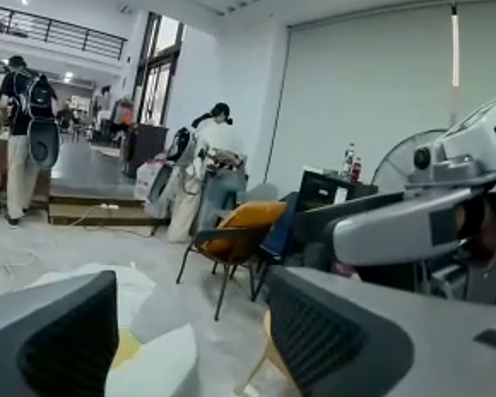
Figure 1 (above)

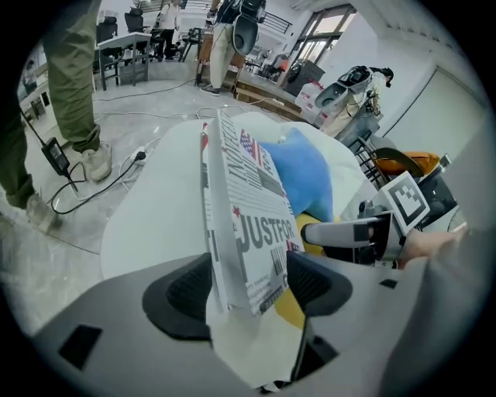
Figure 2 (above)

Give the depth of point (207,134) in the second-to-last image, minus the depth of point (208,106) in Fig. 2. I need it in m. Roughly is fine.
1.4 m

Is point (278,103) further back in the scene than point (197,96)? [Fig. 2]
yes

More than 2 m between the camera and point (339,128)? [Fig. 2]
no

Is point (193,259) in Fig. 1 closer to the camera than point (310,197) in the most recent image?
no

